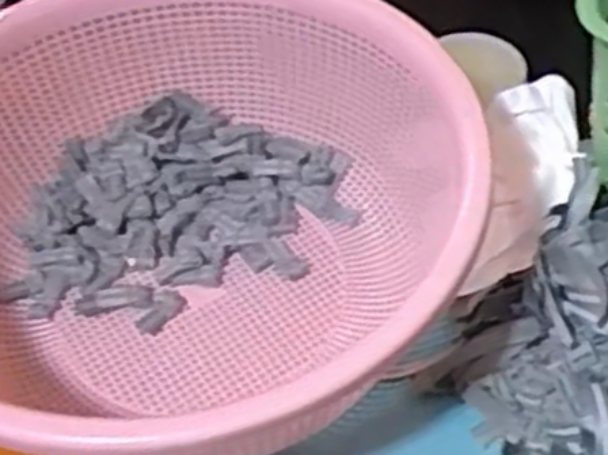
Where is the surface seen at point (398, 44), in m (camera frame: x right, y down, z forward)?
(0.049, -0.095, 0.530)

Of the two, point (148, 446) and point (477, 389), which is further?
point (477, 389)

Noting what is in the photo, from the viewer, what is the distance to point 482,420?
0.467 meters

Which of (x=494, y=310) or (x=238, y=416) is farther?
(x=494, y=310)

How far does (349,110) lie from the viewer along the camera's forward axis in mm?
571

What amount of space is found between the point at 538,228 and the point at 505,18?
22.8cm

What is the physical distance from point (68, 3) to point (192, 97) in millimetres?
83

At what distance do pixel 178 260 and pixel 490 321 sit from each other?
16.3cm

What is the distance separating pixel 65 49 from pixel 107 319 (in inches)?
5.67

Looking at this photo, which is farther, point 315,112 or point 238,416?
point 315,112

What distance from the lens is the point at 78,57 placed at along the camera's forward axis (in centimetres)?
55.0

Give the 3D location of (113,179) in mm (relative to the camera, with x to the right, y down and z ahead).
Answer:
(-102, -25, 561)

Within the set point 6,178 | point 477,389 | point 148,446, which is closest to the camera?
point 148,446

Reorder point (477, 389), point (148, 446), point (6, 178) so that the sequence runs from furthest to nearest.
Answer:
point (6, 178)
point (477, 389)
point (148, 446)

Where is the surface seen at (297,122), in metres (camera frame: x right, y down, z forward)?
(-0.003, -0.059, 0.583)

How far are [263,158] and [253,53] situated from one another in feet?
0.189

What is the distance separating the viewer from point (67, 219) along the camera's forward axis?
0.545 m

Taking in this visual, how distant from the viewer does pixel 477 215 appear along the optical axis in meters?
0.421

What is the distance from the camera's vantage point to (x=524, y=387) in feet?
1.559

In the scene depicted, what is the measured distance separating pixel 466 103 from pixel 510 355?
12.3 centimetres

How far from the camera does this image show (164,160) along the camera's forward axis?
0.571 metres

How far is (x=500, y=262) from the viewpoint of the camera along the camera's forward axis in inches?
20.74

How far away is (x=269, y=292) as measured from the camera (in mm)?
526
